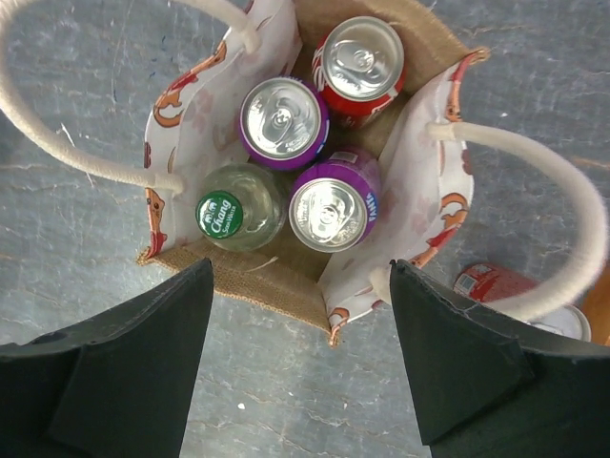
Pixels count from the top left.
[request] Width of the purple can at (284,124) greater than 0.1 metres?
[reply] no
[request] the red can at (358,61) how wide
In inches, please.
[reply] 2.4
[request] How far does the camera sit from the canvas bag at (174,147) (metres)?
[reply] 0.242
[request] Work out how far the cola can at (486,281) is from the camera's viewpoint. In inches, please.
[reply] 12.6
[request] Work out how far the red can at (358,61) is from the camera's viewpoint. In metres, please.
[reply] 0.244
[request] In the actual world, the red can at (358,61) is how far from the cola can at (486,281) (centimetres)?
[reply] 21.1
